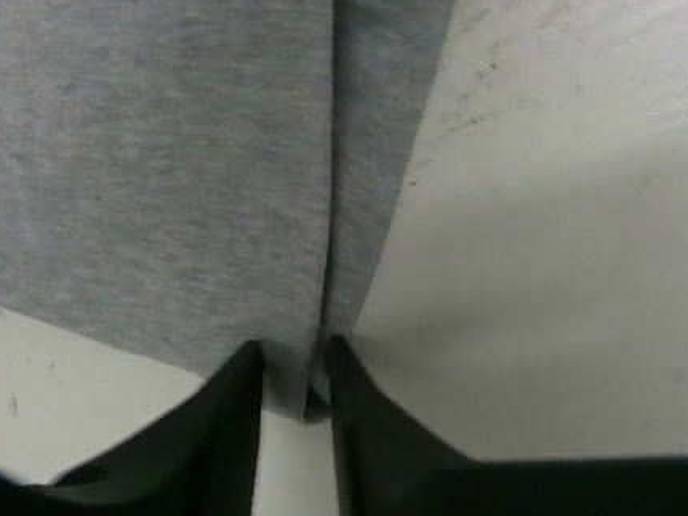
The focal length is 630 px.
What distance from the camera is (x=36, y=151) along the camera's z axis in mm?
179

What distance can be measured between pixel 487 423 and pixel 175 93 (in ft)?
0.351

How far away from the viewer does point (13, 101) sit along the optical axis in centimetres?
17.9

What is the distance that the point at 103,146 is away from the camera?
167mm

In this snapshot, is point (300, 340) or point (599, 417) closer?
point (599, 417)

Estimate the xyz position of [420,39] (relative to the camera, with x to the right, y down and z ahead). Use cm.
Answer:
(1.5, -4.3, 12.6)

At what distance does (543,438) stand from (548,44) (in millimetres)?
80

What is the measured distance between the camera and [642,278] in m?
0.120

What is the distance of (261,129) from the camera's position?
0.474 feet

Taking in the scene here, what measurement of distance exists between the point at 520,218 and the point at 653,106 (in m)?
0.030

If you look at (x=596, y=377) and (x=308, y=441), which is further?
(x=308, y=441)

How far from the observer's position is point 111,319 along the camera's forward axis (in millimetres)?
178

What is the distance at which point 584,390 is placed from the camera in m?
0.129

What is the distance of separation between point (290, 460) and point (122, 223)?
0.257 ft

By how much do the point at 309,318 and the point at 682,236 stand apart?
78 mm

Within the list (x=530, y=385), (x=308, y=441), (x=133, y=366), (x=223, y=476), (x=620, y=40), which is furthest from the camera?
(x=133, y=366)

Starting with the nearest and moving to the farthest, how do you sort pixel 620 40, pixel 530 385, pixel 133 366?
1. pixel 620 40
2. pixel 530 385
3. pixel 133 366

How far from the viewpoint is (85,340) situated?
19.2 centimetres

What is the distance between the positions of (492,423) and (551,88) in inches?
2.81

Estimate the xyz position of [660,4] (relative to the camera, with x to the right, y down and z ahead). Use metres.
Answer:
(0.053, -0.043, 0.109)

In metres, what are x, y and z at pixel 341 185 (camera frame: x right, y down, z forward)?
(-0.001, -0.016, 0.140)

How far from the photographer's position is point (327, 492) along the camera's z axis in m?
0.165

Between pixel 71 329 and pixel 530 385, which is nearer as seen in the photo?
pixel 530 385
